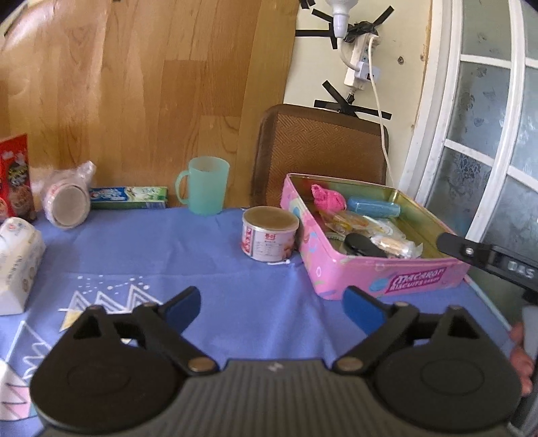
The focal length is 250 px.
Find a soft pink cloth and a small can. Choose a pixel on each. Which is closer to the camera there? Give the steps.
Soft pink cloth: pixel (328, 198), depth ~ 48.9 cm
Small can: pixel (269, 239), depth ~ 33.9 cm
Comparison: 33.9 < 48.9
Closer: small can
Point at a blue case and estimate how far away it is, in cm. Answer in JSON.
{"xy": [373, 207], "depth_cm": 52.8}
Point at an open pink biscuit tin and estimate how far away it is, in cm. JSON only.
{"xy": [387, 276], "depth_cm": 29.1}
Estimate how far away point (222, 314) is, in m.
0.260
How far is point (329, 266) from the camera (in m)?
0.281
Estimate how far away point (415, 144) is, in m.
0.610
